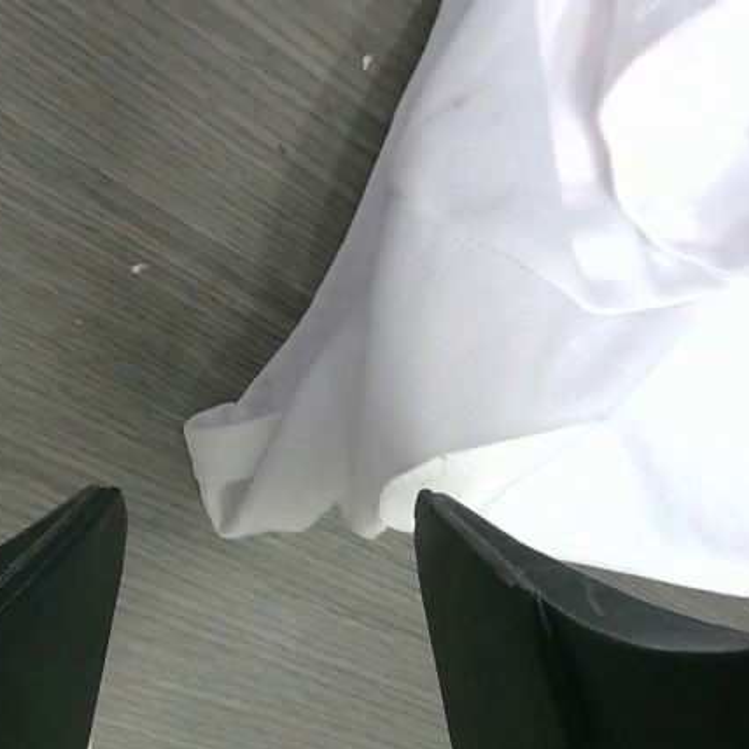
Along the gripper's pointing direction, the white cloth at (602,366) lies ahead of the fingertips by 4 cm.
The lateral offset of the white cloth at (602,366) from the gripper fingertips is 8 cm right.
